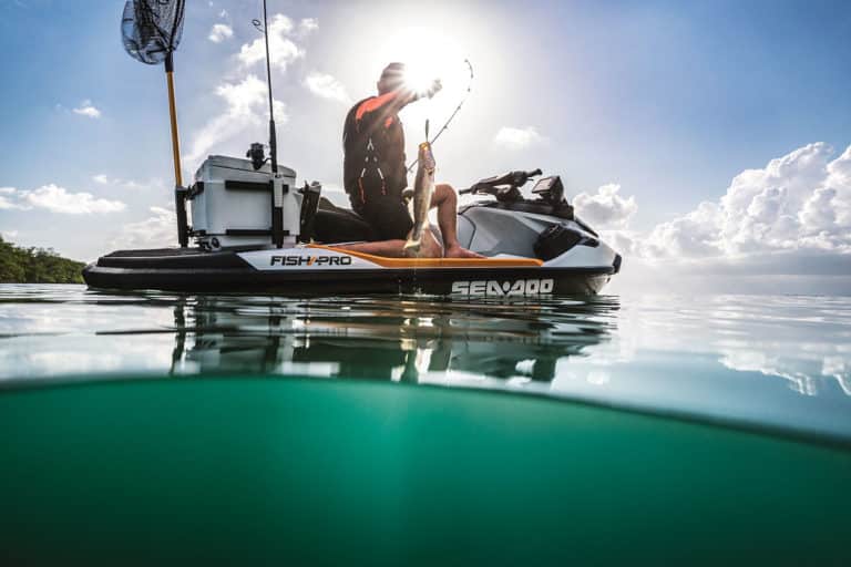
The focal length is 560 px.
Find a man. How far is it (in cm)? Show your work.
Position in the image: (391, 172)
Endpoints: (385, 68), (420, 254)
Size in pixels = sqrt((420 - 385)^2 + (254 - 68)^2) = 189 px
Physical size: about 136.0 cm
Distance from the camera = focal length * physical size / size in pixels = 560 * 136.0 / 189 = 403.0 cm
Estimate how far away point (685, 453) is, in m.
1.088
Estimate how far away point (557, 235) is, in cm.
442.9
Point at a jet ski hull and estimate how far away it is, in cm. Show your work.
Position in the image: (336, 274)
Endpoints: (88, 269), (611, 274)
Size in pixels = sqrt((611 - 88)^2 + (274 - 269)^2) = 523 px
Physical size: about 346.9 cm
Distance from the camera = focal length * physical size / size in pixels = 560 * 346.9 / 523 = 371.4 cm
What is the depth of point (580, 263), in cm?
436.8
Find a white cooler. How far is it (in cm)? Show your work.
Position in the image: (241, 204)
Endpoints: (190, 202), (299, 205)
Size in pixels = sqrt((299 - 190)^2 + (205 - 202)^2) = 109 px
Physical size: about 74.3 cm
Distance from the camera = focal length * physical size / size in pixels = 560 * 74.3 / 109 = 381.7 cm
